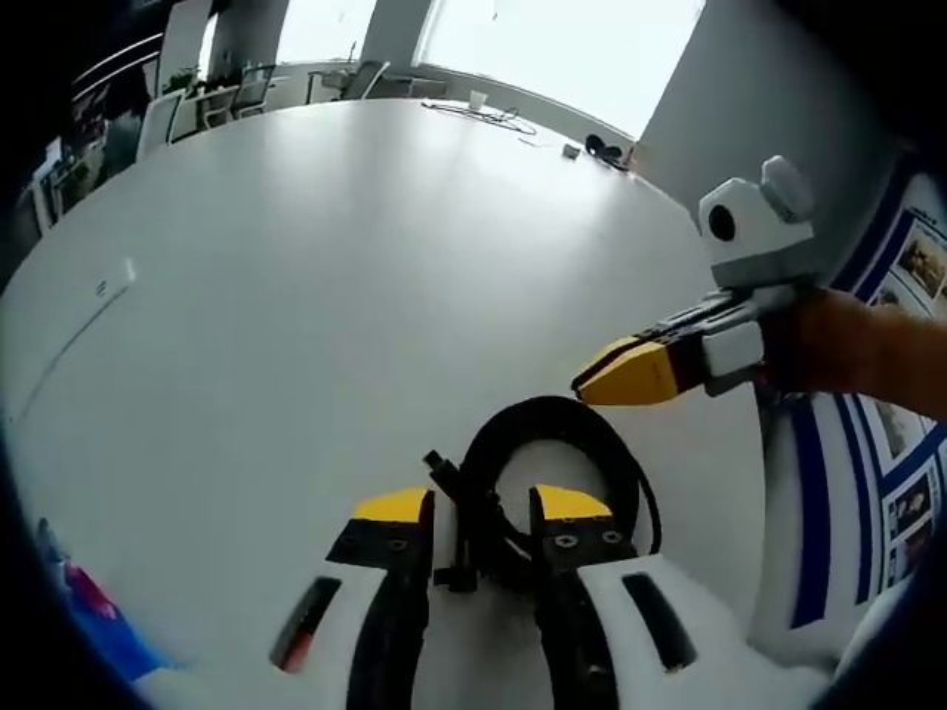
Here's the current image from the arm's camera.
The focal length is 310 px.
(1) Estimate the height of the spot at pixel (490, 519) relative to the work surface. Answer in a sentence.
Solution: The spot at pixel (490, 519) is 0.025 metres above the work surface.
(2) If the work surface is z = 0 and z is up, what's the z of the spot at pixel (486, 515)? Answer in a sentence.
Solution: The spot at pixel (486, 515) is 0.025 metres above the work surface.
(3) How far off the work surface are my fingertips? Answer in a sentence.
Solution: The fingertips are 0.023 metres off the work surface.
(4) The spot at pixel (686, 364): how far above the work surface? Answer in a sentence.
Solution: The spot at pixel (686, 364) is 0.078 metres above the work surface.
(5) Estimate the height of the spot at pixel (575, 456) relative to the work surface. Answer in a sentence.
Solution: Measured up from the work surface, the spot at pixel (575, 456) is at 0.000 metres.
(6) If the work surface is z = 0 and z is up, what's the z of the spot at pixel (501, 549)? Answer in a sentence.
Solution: Relative to the work surface, the height of the spot at pixel (501, 549) is 0.022 metres.
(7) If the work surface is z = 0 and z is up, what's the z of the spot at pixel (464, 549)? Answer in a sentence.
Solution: The spot at pixel (464, 549) is 0.018 metres above the work surface.
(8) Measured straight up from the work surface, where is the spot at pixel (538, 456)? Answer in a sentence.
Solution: The spot at pixel (538, 456) is 0.000 metres above the work surface.
